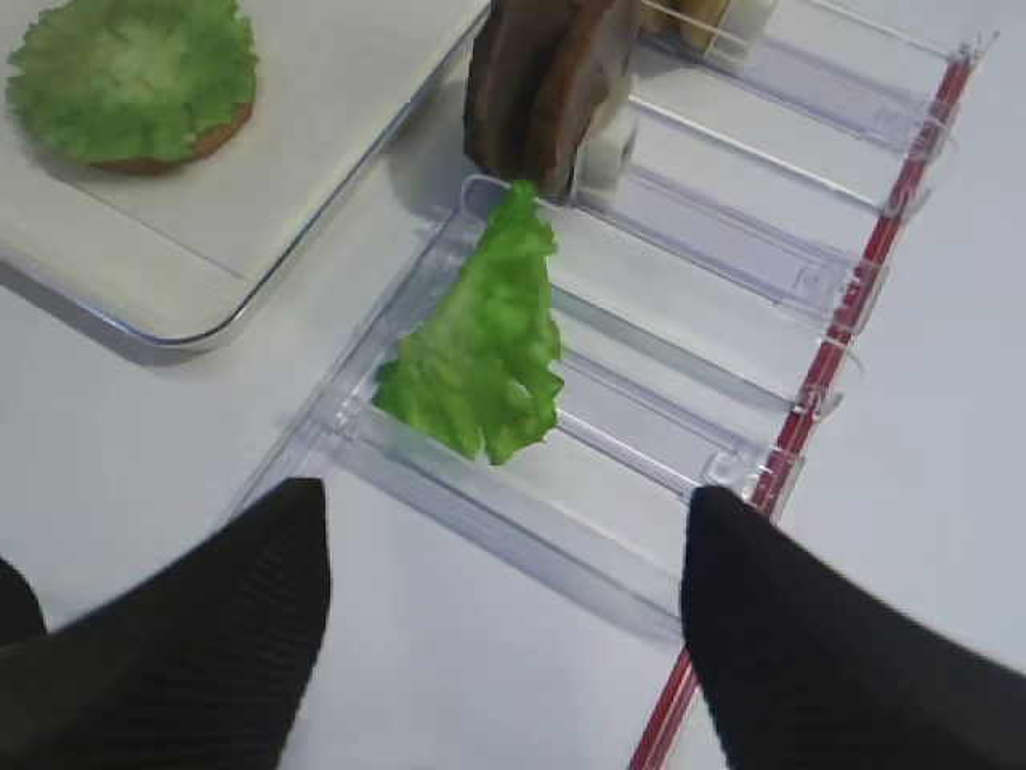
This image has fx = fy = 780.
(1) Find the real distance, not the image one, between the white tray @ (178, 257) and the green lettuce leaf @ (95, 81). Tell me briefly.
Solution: Roughly 3.8 in in a straight line.
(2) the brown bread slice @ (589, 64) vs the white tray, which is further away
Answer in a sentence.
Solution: The white tray is deeper.
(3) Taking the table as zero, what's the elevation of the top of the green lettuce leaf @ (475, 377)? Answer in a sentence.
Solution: Its top is 3.8 in up.
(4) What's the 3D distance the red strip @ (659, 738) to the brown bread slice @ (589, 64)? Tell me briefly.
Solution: Close to 9.7 in.
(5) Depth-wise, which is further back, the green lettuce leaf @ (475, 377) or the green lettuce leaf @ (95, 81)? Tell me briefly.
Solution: Looks like the green lettuce leaf @ (95, 81).
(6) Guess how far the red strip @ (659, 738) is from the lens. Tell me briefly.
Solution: Approximately 11.0 in.
